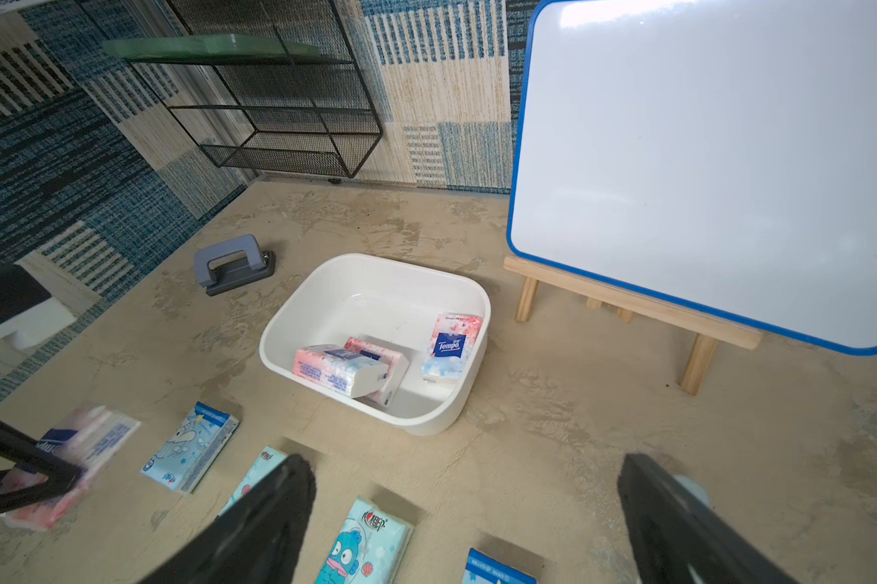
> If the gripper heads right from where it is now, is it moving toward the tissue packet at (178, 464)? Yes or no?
no
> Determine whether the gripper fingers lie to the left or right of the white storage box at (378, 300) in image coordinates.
right
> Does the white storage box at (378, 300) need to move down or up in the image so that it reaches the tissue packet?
down
